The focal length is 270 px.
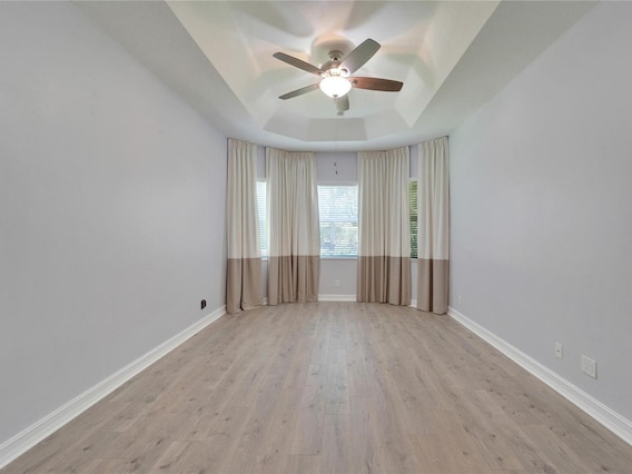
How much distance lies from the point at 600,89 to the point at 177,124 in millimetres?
3556

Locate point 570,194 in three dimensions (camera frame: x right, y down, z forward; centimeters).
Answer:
(185, -31, 187)

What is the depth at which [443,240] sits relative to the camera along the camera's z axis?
3.91 m

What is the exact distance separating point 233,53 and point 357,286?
368cm

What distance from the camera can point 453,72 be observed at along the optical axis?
2.37 metres

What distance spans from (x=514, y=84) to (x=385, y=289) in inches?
128

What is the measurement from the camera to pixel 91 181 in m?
2.01

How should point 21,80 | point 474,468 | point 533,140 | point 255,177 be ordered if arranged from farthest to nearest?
point 255,177 > point 533,140 > point 21,80 > point 474,468

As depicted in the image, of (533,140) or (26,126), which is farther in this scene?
(533,140)

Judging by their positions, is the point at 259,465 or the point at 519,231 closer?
the point at 259,465

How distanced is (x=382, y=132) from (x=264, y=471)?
13.0ft

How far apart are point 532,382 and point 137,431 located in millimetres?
2838

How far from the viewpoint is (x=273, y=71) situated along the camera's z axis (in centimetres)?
307

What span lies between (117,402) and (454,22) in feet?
12.5

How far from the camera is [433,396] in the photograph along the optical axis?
195 cm

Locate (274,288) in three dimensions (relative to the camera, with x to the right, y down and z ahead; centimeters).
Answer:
(-68, 86, 461)

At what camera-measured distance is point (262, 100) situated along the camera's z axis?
137 inches

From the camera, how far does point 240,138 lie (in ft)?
13.8

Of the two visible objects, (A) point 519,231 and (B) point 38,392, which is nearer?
(B) point 38,392

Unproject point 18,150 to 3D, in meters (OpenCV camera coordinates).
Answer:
(-1.62, -0.47, 1.58)

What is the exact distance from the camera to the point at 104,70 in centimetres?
210

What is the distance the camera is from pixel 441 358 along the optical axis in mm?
2544

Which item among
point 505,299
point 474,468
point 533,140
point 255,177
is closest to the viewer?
point 474,468
